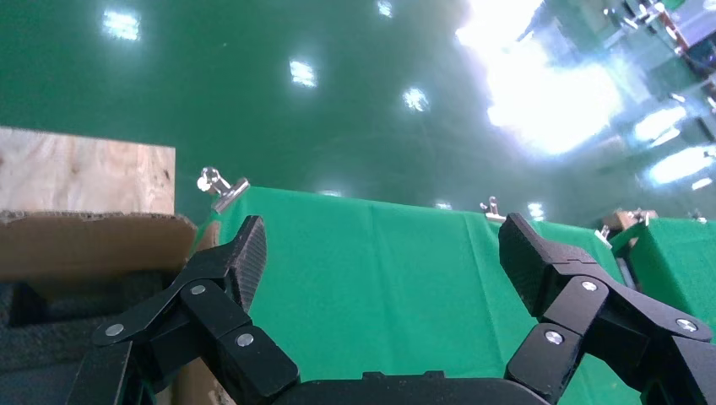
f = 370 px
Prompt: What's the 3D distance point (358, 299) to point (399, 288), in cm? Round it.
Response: Best guess: 9 centimetres.

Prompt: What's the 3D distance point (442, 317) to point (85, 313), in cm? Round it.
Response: Best guess: 55 centimetres.

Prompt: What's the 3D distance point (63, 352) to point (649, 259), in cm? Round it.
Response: Best guess: 176 centimetres.

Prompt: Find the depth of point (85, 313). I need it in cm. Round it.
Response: Maybe 45 centimetres.

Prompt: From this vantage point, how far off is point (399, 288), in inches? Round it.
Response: I'd say 26 inches.

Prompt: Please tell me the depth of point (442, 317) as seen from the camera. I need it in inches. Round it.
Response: Somewhere near 27 inches.

